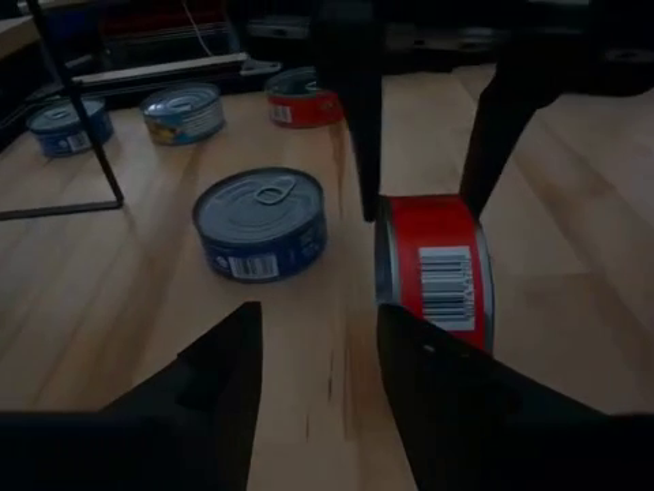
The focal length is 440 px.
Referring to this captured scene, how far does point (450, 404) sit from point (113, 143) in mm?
471

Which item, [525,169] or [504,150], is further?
[525,169]

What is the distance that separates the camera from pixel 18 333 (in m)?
0.25

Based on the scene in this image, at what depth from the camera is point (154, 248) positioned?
0.30 meters

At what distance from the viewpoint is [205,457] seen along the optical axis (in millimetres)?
55

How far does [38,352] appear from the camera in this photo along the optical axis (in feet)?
0.77

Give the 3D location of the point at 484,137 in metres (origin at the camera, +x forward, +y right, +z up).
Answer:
(0.188, 0.064, 0.045)

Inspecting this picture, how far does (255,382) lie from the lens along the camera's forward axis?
0.09 metres

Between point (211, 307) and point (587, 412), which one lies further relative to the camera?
point (211, 307)

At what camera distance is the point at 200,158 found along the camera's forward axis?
40.2 cm

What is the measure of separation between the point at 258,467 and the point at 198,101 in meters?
0.36

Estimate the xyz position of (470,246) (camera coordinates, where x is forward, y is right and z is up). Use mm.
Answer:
(167, 52, 0)

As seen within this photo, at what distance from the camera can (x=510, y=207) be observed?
304 millimetres

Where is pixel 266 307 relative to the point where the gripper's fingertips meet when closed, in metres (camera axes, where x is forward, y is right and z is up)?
(0.141, -0.035, -0.015)

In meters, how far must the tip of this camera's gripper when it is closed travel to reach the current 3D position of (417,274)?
0.06

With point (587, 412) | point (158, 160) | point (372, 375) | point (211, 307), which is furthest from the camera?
point (158, 160)

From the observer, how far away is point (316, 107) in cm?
41.8

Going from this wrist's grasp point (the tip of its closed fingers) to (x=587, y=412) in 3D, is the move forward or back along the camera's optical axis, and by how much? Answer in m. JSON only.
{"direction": "back", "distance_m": 0.048}

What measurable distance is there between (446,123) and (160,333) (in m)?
0.31

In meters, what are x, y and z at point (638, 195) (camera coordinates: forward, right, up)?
(0.303, 0.200, 0.032)

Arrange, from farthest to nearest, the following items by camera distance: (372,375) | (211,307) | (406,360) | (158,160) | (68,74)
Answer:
1. (158,160)
2. (68,74)
3. (211,307)
4. (372,375)
5. (406,360)

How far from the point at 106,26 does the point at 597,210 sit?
3.65m

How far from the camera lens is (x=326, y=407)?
0.20 m

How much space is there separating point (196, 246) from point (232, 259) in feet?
0.18

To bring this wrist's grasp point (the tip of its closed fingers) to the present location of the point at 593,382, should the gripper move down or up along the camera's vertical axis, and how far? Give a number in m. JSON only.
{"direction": "down", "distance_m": 0.040}

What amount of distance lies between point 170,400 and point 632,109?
0.46 meters

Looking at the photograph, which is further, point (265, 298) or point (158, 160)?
point (158, 160)
